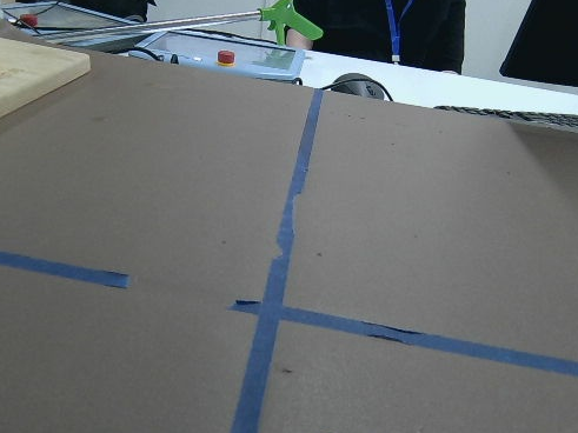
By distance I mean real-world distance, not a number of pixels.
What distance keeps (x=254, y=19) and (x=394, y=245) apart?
0.87 metres

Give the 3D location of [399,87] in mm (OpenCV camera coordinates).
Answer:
(217, -254, 1083)

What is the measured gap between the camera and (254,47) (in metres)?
1.07

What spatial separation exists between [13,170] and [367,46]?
129.8 cm

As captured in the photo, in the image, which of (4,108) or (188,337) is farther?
(4,108)

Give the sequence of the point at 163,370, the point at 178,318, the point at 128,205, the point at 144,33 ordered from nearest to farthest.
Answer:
1. the point at 163,370
2. the point at 178,318
3. the point at 128,205
4. the point at 144,33

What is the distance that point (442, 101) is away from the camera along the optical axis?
1037 mm

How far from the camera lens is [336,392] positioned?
0.23 metres

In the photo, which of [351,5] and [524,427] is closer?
[524,427]

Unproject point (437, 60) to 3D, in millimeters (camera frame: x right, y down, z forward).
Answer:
(414, -437, 1544)

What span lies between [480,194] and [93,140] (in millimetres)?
299

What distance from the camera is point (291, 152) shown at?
1.452ft

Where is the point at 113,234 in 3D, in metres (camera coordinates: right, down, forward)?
(-0.097, 0.010, 0.298)

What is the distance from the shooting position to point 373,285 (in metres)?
0.30

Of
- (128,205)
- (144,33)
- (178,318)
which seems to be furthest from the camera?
(144,33)

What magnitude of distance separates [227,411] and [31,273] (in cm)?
12.3

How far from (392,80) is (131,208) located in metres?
0.90

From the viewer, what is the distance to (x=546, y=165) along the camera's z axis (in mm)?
510

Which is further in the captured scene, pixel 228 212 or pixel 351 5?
pixel 351 5

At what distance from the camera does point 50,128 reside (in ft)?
1.35

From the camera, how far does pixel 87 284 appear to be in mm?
258

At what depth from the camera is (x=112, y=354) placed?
8.74 inches

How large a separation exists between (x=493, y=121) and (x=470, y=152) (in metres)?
0.12
